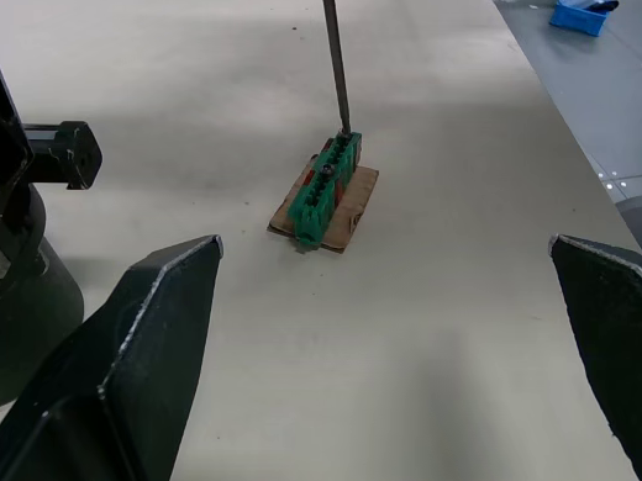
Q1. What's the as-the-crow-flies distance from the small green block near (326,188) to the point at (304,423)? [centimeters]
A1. 7

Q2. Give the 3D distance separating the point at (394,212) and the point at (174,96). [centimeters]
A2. 11

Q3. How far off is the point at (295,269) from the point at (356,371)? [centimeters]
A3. 4

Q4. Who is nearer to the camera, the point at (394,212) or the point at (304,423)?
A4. point at (304,423)

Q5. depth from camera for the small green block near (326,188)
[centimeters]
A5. 16

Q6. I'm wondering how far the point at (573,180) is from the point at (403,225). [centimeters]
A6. 7

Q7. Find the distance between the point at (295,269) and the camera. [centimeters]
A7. 16

